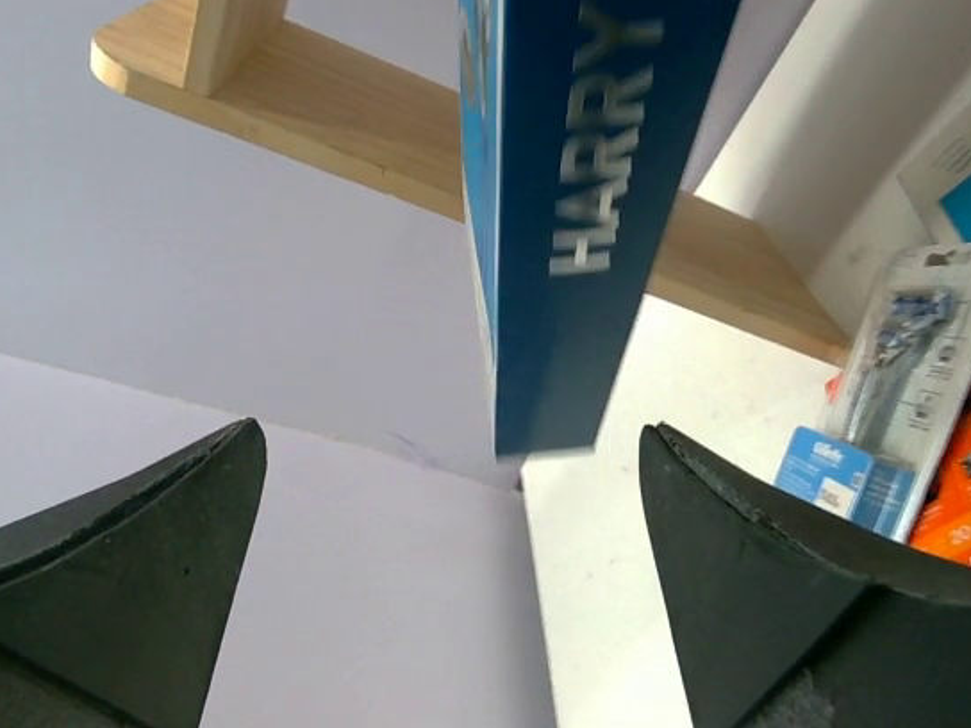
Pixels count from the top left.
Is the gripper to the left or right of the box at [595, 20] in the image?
Left.
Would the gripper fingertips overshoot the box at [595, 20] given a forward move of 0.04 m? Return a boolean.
True
